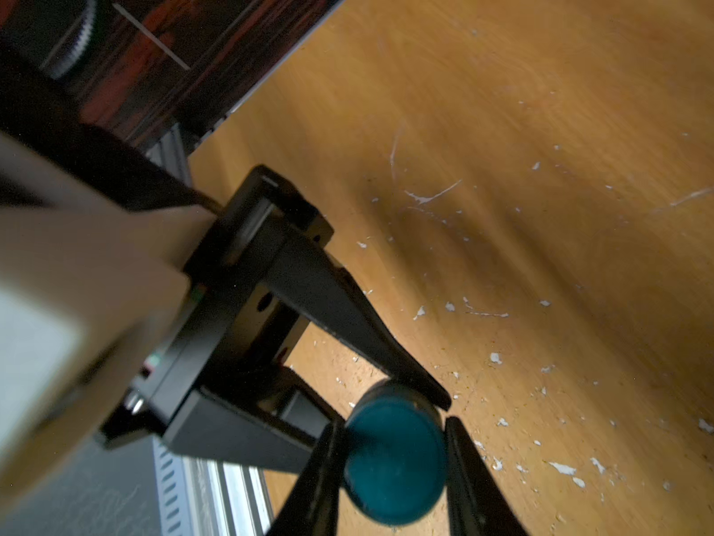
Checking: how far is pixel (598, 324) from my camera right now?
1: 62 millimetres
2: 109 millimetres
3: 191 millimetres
3
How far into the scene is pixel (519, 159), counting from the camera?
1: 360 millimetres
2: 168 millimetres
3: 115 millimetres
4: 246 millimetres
4
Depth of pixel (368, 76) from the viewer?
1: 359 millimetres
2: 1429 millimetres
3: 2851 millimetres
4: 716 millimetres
1
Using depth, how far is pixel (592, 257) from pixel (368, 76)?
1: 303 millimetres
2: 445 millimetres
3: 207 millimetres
1
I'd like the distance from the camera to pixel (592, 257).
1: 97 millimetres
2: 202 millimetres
2
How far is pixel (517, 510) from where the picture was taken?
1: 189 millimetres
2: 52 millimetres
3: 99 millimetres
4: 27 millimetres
1
